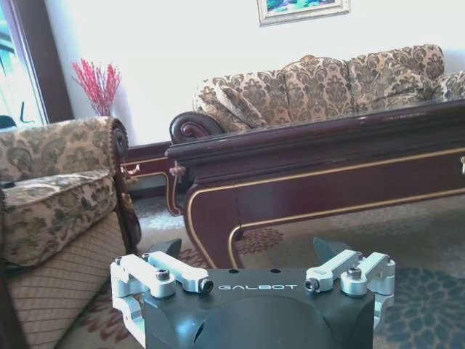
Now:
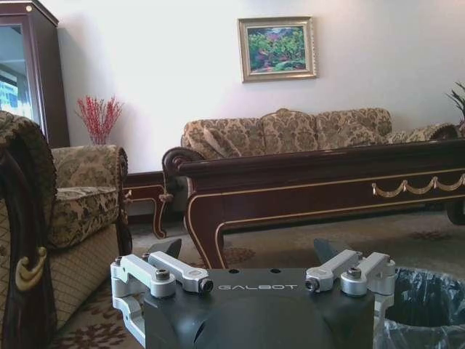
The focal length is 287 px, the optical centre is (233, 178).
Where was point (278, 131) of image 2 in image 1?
[303, 84]
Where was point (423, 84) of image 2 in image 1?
out of view
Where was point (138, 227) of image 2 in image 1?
[154, 202]
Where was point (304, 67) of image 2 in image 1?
[332, 1]
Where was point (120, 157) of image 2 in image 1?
[114, 131]
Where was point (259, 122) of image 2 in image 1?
[280, 74]
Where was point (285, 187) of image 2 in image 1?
[327, 170]
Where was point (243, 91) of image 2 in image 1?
[261, 36]
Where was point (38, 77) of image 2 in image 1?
[23, 41]
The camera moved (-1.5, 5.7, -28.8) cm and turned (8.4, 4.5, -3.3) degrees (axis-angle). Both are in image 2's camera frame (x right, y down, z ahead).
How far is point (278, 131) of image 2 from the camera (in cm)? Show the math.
Match in image 1: (303, 84)
Lens distortion: small
With the camera's turn undone = (303, 84) rotated by (-8.4, -4.5, 3.3) degrees = (281, 133)
Shift in x = 281 - 278 = 3 px, too small to triangulate
Estimated depth ≈ 269.7 cm
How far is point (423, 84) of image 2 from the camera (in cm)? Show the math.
Match in image 1: out of view, so can't triangulate
Estimated depth ≈ 310.8 cm
